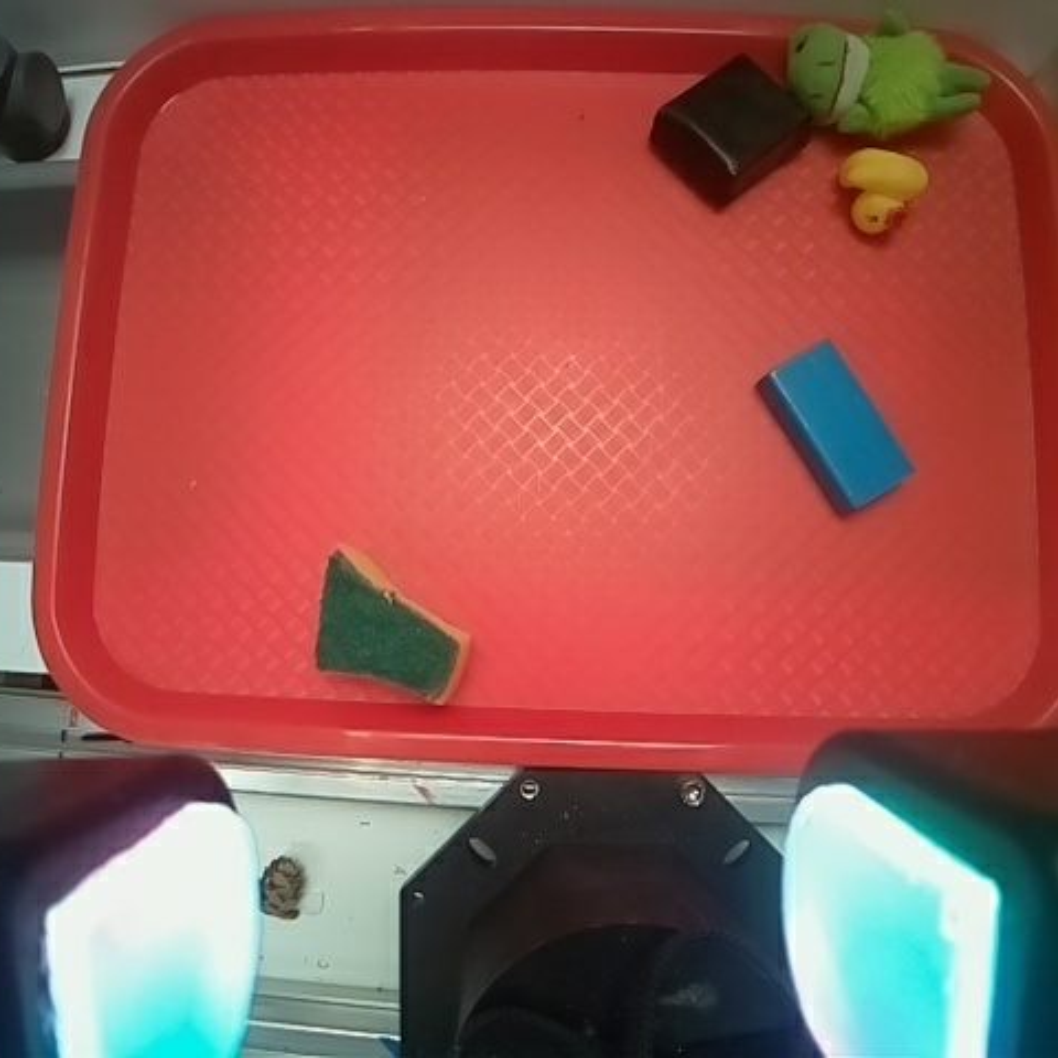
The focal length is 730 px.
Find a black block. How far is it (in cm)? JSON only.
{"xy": [732, 126], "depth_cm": 27.8}
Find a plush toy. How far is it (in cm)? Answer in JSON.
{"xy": [880, 73], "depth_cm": 27.0}
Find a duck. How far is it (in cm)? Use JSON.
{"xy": [884, 190], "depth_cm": 27.3}
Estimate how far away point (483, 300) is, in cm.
29.9
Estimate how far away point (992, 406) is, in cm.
28.8
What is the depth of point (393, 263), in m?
0.30
